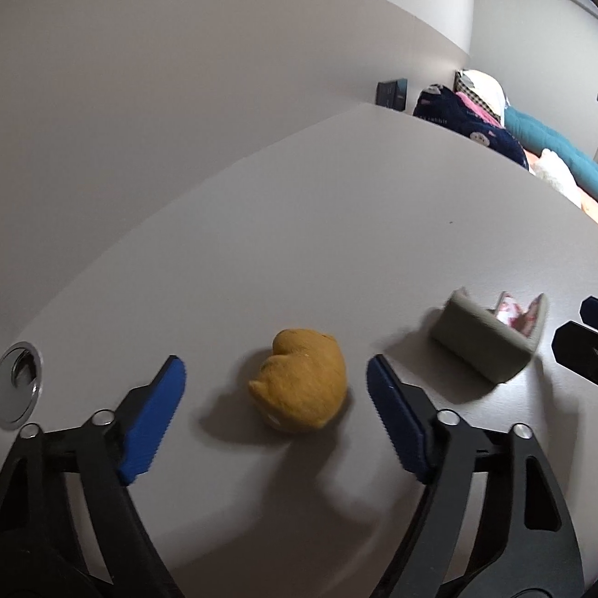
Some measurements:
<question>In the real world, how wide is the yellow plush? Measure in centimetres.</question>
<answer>3.3 centimetres</answer>
